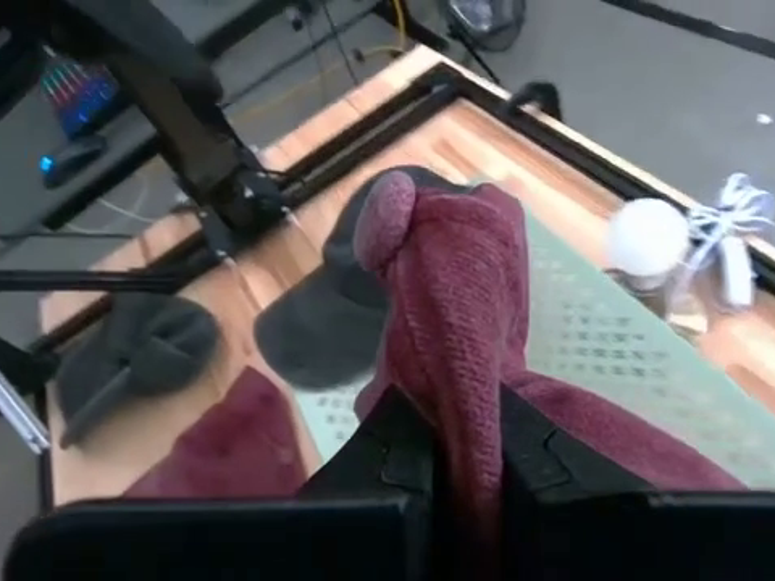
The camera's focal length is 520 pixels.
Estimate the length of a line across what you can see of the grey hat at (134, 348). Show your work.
Physical span ≈ 21.7 cm
Endpoints: (57, 388), (206, 311)
Span in pixels = sqrt((206 - 57)^2 + (388 - 311)^2) = 168 px
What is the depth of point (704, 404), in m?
0.286
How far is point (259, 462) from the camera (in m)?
0.526
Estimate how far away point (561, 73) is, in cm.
201.4
